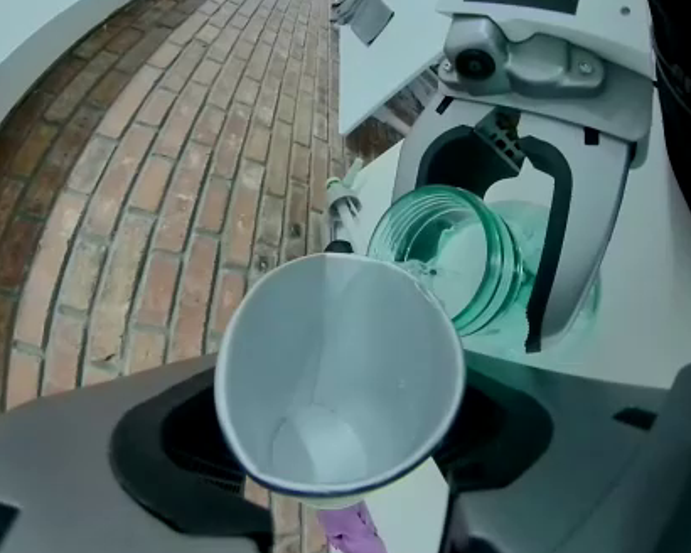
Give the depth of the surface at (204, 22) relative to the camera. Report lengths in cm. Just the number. 44.4
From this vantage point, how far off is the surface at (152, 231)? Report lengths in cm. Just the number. 33.4
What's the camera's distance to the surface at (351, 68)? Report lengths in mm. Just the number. 642
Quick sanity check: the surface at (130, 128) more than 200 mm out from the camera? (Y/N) Y
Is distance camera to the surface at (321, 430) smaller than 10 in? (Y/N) Y
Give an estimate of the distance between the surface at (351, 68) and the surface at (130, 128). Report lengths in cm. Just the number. 66.8
